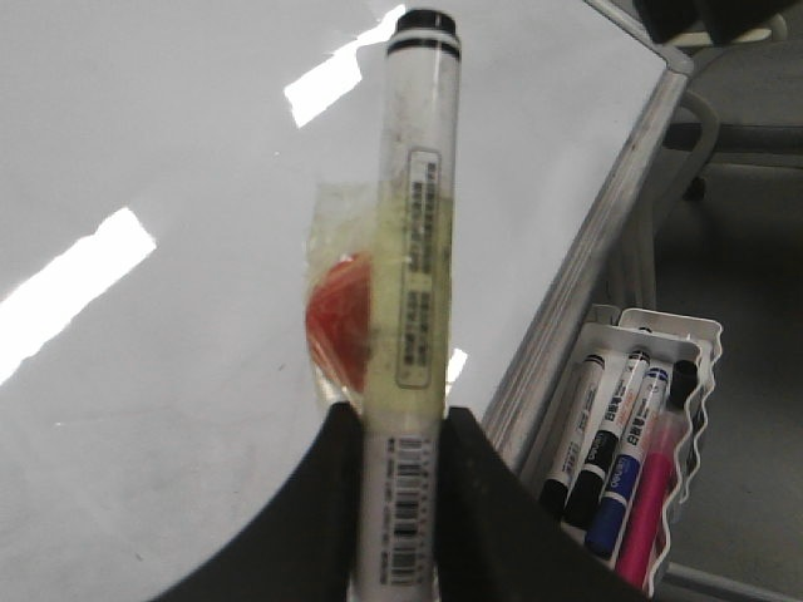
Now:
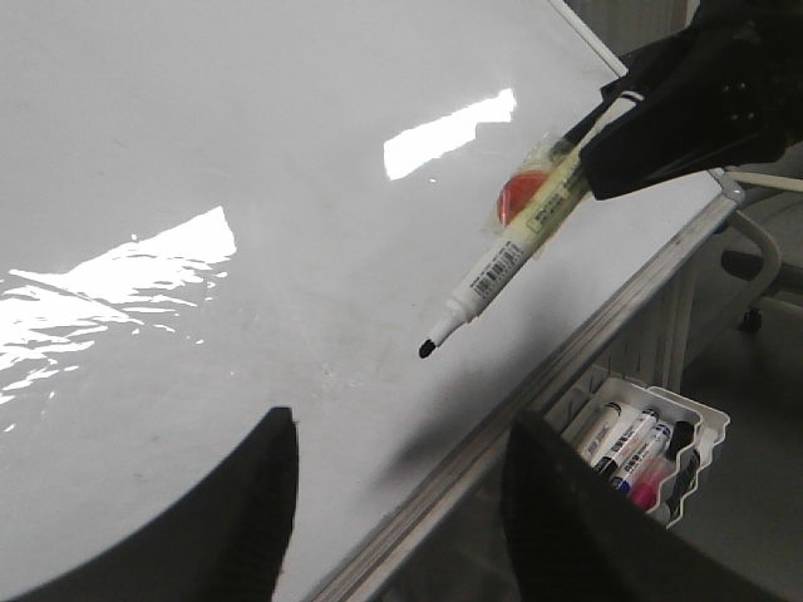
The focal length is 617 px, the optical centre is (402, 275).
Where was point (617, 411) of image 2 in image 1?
[601, 365]
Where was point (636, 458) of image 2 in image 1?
[638, 422]
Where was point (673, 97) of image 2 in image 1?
moved
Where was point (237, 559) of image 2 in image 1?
on the gripper
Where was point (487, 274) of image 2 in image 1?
moved
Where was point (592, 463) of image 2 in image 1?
[586, 443]
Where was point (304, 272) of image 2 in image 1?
[68, 377]
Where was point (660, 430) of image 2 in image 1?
[655, 376]
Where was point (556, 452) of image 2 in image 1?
on the gripper
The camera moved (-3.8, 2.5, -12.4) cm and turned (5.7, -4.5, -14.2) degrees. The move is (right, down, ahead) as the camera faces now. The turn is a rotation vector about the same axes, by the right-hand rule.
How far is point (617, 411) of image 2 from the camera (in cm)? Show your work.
Same point in image 1: (601, 365)
Lens distortion: small
Without the rotation = (601, 365) rotated by (-5.7, 4.5, 14.2) degrees = (623, 487)
Shift in y = 487 - 411 = 76 px
Pixels from centre = 487 - 275 = 212 px
Depth = (focal length × move down - pixels from centre × move ahead) / shift = (617 × 2.5 - 212 × (-12.4)) / 76 = (1542.5 - (-2628.8)) / 76 = 4171.3 / 76 = 54.9 cm
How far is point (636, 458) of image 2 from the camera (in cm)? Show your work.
Same point in image 1: (638, 422)
Lens distortion: small
Without the rotation = (638, 422) rotated by (-5.7, 4.5, 14.2) degrees = (650, 558)
Shift in y = 558 - 458 = 100 px
Pixels from centre = 558 - 275 = 283 px
Depth = (focal length × move down - pixels from centre × move ahead) / shift = (617 × 2.5 - 283 × (-12.4)) / 100 = (1542.5 - (-3509.2)) / 100 = 5051.7 / 100 = 50.5 cm
